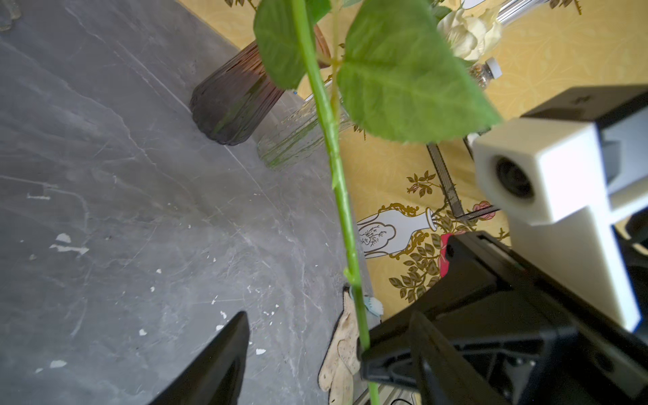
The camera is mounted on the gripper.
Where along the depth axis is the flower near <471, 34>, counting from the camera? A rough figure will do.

0.34 m

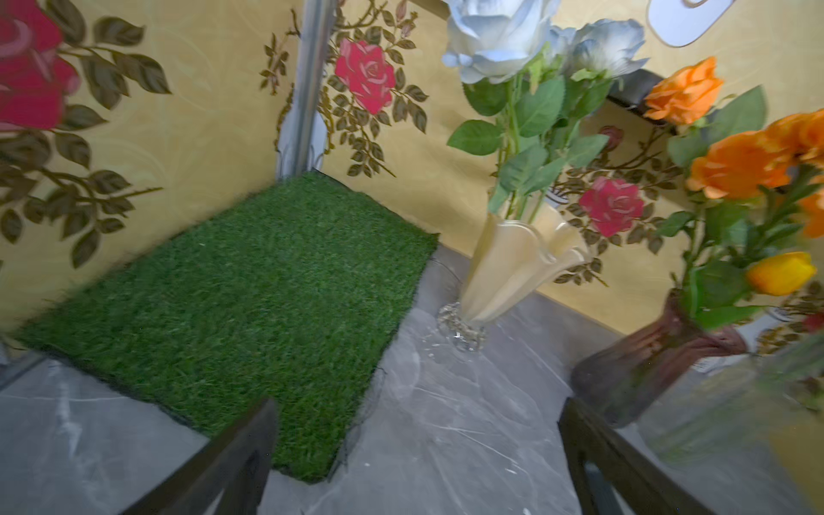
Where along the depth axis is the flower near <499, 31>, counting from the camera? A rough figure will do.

0.17 m

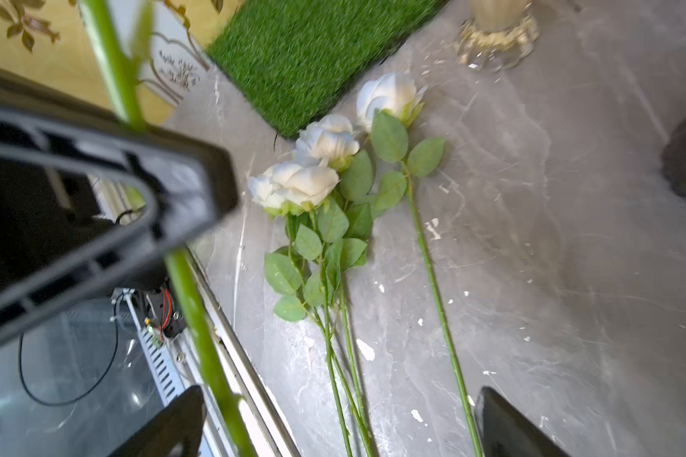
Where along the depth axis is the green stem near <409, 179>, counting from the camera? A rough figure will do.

0.32 m

